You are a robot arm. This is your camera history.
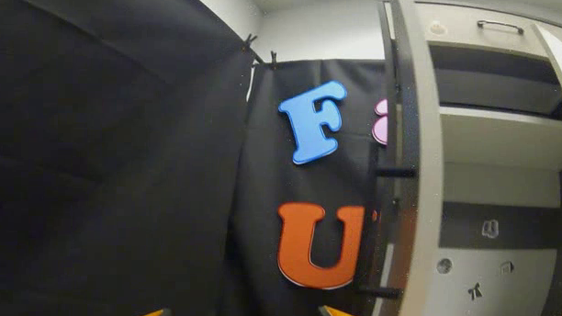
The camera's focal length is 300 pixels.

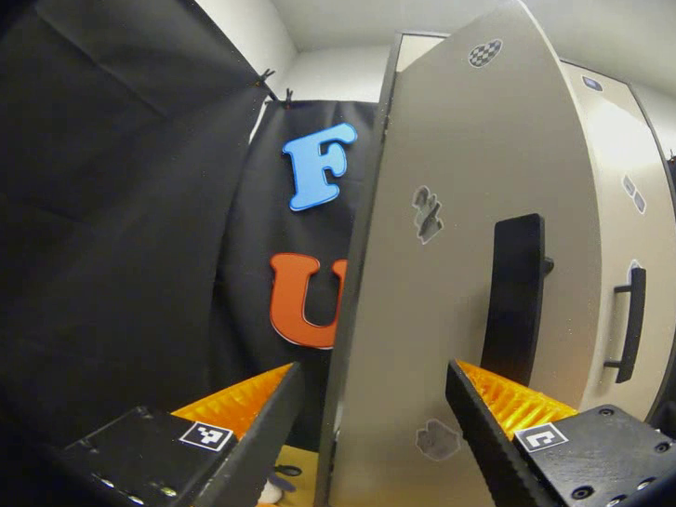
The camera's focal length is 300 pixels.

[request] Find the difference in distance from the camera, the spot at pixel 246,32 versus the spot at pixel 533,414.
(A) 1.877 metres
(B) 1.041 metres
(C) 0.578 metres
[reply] B
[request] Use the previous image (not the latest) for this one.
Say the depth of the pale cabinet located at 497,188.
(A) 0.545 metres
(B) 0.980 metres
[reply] A
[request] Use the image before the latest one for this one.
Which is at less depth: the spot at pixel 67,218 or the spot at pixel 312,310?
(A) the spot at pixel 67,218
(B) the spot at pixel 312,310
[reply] A
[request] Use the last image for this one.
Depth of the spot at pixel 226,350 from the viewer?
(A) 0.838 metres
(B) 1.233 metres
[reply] A
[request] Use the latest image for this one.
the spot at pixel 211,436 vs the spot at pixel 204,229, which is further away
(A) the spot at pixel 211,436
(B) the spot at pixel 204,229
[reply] B
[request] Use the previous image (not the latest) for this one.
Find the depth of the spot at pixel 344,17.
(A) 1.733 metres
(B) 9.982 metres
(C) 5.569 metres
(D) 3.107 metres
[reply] A
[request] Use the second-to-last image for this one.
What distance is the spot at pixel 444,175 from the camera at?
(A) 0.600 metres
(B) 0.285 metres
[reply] A
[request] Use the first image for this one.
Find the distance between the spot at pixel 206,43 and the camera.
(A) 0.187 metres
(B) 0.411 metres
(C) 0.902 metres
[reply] C
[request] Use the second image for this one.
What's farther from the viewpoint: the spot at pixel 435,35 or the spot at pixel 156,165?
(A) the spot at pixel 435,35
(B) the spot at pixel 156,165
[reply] B
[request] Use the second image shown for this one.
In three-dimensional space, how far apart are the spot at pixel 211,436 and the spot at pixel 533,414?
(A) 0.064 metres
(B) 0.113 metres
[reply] B
